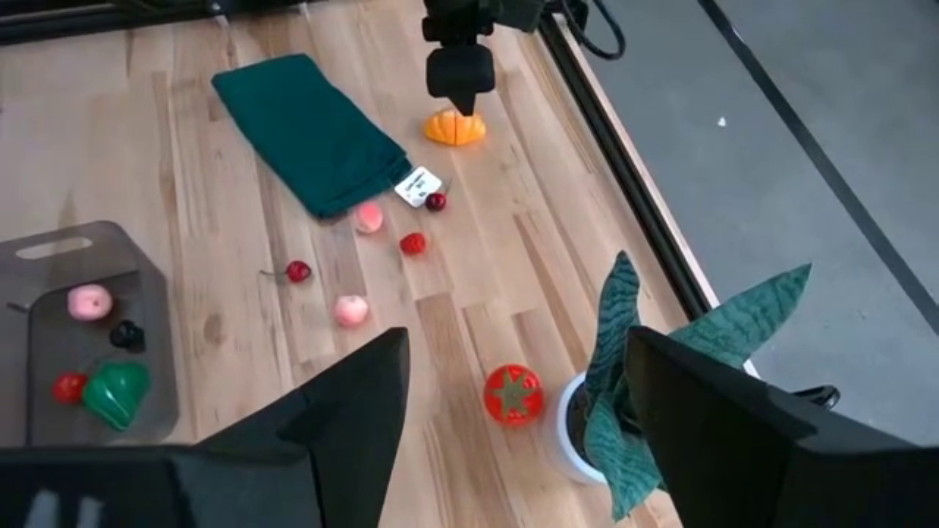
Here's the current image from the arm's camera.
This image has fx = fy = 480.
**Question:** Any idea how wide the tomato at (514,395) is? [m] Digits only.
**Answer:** 0.053

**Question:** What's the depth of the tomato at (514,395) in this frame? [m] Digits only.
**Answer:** 0.421

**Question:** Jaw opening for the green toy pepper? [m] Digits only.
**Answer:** 0.044

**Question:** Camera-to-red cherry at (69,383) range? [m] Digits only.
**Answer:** 0.413

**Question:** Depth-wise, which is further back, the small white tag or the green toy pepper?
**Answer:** small white tag

